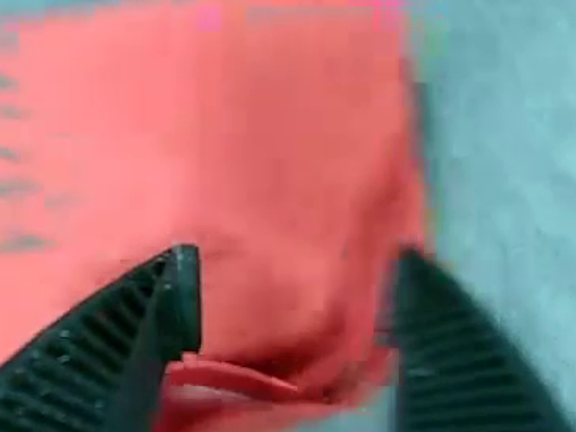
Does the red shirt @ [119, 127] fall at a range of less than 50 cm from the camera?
Yes.
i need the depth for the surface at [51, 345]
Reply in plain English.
Somewhere near 10.1 cm.
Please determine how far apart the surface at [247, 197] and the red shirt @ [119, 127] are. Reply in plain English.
About 4.2 cm, straight-line.
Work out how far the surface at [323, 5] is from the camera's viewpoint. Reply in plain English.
Maybe 20.3 cm.
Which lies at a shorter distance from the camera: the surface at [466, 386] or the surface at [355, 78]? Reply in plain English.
The surface at [466, 386], I think.
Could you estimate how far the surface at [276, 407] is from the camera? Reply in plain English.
Close to 21.8 cm.
